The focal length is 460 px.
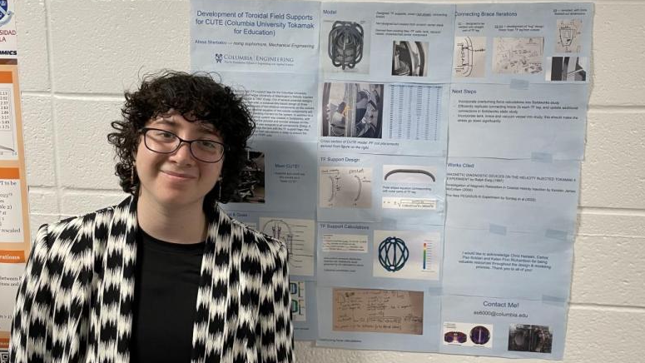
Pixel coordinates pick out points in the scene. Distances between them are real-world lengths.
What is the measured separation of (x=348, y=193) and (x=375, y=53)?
0.37 meters

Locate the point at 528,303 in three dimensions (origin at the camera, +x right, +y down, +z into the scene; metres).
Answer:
(0.55, 0.33, 1.22)

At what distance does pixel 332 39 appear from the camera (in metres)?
1.18

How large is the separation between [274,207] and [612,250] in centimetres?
89

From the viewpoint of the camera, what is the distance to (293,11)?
1.18 m

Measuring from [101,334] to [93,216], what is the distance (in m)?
0.26

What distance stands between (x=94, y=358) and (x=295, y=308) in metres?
0.51

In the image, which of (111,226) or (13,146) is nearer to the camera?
(111,226)

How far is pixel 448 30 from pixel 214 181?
69 centimetres

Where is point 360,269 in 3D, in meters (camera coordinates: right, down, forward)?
(0.10, 0.24, 1.25)

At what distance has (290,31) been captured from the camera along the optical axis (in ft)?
3.90

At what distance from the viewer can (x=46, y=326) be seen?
99cm

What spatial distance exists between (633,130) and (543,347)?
0.61m

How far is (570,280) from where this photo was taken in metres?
1.20

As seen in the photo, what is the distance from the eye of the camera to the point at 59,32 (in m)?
1.23

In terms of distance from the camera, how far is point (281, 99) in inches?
47.6

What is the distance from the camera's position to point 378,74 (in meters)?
1.19

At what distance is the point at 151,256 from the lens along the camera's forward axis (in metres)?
1.01

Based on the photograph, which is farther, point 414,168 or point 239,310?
point 414,168

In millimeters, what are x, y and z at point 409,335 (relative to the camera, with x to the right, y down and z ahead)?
(239, 426, 1264)
